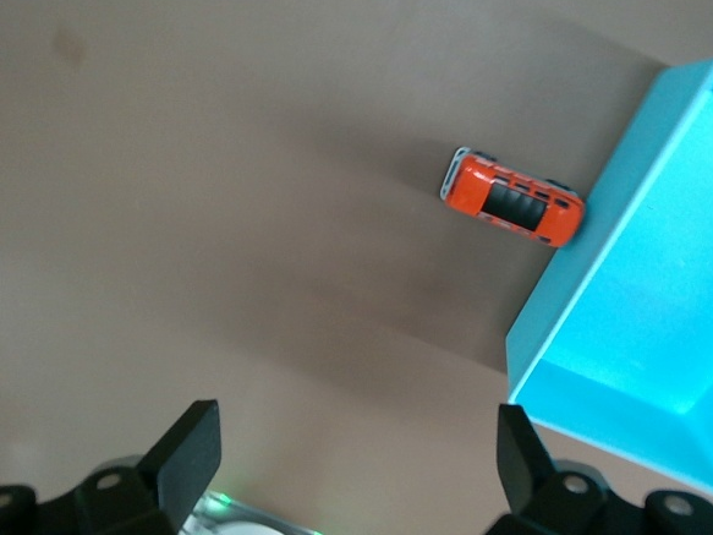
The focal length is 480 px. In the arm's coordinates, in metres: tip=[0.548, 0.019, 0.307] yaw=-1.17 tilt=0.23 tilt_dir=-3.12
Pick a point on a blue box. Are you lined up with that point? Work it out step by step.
Blue box: pixel (645, 342)
Spot straight below the gripper: (406, 203)
Offset right in the picture ~ 0.246 m
Offset up in the picture ~ -0.148 m
Picture right, in the arm's axes = (cos(yaw), sin(yaw)) = (cos(-1.17), sin(-1.17)) = (0.390, -0.921)
Picture up, in the arm's axes = (-sin(yaw), cos(yaw)) = (0.921, 0.390)
Move = offset right * picture right + offset up * picture up = 0.246 * (0.390, -0.921) + (-0.148) * (0.921, 0.390) = (-0.040, -0.284) m
New position = tip + move = (0.548, 0.019) + (-0.040, -0.284) = (0.508, -0.265) m
Length of the move = sqrt((-0.040)**2 + (-0.284)**2) = 0.287 m
Lined up (within 0.02 m)? 0.287 >= 0.02, so no
